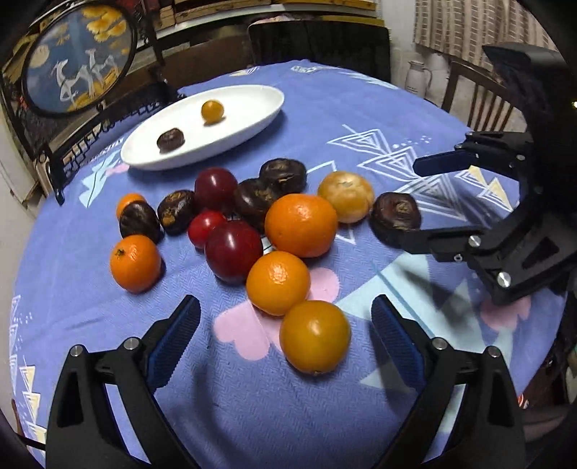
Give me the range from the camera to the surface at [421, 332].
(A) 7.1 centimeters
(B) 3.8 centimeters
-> A
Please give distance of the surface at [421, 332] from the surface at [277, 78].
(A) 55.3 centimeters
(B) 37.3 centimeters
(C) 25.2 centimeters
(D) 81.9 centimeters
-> A
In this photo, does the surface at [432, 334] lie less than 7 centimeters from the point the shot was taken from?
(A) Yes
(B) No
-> B
